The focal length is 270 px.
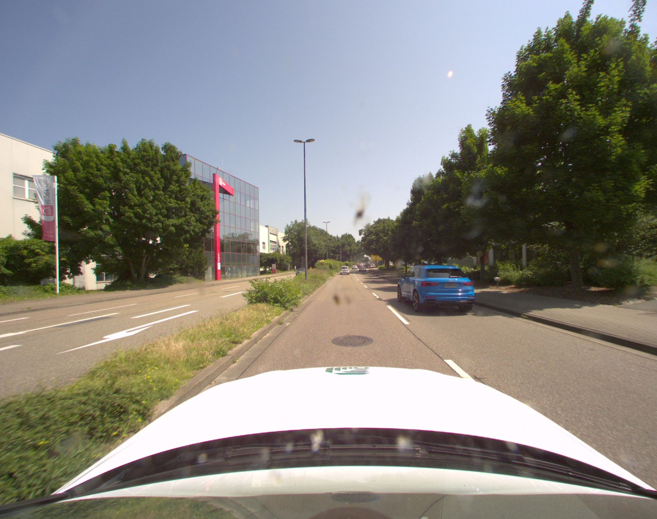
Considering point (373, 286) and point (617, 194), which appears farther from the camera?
point (373, 286)

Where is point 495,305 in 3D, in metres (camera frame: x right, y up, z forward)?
(5.96, -1.61, 9.14)

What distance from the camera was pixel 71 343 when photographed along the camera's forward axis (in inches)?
242

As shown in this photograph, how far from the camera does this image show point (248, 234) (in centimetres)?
5295

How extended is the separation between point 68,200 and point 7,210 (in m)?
9.39

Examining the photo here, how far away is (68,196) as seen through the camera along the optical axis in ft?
64.3

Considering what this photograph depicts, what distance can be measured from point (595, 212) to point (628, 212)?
2.39 meters

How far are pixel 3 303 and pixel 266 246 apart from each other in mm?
64849

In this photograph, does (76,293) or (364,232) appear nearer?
(76,293)

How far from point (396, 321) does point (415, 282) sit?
6.77 ft

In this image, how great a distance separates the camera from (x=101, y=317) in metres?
9.86

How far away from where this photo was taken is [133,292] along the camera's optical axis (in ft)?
68.3

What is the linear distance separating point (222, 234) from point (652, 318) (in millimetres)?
47635

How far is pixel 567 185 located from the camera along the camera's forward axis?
9156mm

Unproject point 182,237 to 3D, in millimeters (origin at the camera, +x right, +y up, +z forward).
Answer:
(-12017, 1747, 22905)

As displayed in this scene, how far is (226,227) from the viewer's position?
47039 millimetres

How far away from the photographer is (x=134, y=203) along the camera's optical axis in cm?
2025

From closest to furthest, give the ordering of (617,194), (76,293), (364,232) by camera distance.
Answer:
(617,194), (76,293), (364,232)

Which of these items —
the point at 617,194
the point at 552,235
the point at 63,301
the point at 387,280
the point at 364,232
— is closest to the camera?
the point at 617,194

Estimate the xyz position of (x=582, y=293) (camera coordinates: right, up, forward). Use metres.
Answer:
(9.69, -1.30, 9.62)

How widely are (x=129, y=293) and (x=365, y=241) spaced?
42842 mm

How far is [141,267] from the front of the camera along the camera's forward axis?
24561 mm

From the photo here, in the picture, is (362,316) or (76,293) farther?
(76,293)
